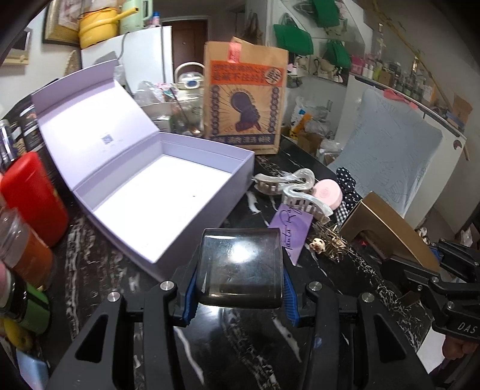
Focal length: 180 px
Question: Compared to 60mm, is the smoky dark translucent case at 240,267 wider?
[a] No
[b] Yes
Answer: [a]

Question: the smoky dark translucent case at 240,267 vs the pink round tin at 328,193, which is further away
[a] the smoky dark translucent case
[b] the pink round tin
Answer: [b]

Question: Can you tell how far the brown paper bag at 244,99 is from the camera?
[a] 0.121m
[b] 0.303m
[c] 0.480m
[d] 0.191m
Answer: [b]

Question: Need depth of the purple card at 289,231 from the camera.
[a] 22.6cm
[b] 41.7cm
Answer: [a]

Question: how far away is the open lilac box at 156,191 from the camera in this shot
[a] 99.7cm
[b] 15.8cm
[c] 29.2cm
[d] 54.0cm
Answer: [c]

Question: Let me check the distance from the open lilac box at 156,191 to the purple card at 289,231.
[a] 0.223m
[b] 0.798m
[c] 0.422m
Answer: [a]

